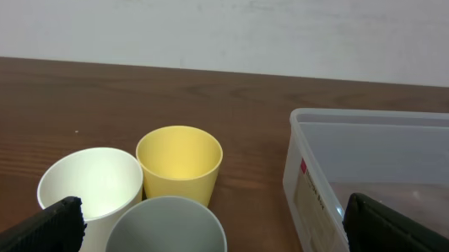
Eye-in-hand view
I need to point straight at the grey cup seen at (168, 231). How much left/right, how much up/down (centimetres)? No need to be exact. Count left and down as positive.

+3, +11

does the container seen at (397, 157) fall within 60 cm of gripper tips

Yes

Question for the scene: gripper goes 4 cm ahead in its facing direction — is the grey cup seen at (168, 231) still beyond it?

Yes

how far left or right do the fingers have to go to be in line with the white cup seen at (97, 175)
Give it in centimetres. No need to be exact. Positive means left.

+10

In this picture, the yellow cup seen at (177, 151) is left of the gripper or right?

left

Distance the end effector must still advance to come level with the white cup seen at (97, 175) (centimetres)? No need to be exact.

13

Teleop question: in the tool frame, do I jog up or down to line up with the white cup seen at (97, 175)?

down

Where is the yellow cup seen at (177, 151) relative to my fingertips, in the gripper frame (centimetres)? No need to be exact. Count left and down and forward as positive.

+3, +9, +17

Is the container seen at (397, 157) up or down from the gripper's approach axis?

down

